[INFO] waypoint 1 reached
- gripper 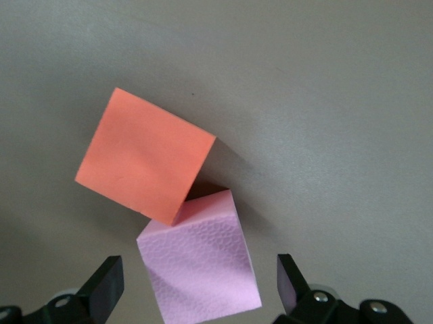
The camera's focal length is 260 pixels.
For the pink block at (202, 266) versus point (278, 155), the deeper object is point (278, 155).
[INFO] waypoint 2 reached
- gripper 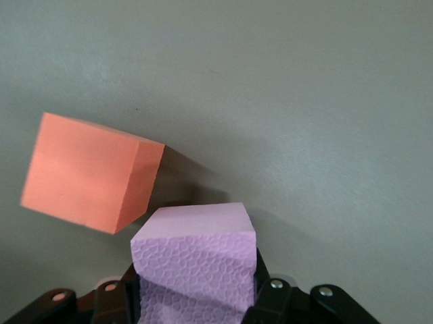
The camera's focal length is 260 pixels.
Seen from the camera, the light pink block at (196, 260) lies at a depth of 13.2 centimetres.
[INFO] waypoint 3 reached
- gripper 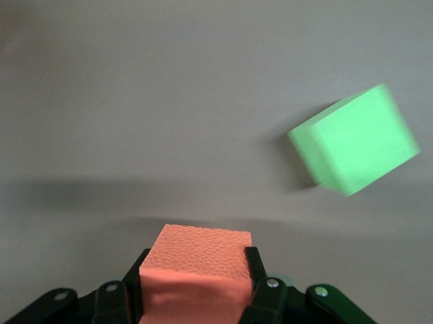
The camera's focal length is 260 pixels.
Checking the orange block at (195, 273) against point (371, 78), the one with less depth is the orange block at (195, 273).
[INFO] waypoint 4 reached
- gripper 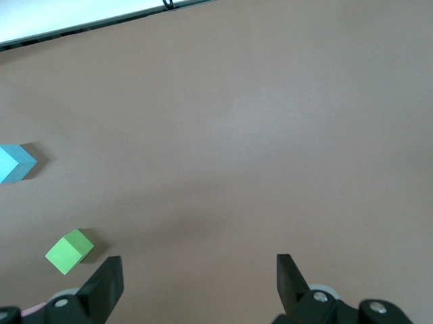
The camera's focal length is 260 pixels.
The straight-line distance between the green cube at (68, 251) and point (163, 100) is 39.3 centimetres.
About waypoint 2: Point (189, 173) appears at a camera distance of 21.2 centimetres.
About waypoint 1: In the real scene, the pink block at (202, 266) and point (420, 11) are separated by 23.8 centimetres, point to point.
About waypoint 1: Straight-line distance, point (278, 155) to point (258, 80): 6.0 centimetres.
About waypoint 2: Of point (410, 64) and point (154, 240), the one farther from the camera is point (410, 64).
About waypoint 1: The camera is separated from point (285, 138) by 20.4 centimetres.
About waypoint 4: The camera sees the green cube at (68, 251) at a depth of 56.4 centimetres.
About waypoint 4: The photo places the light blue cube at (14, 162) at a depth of 55.3 centimetres.
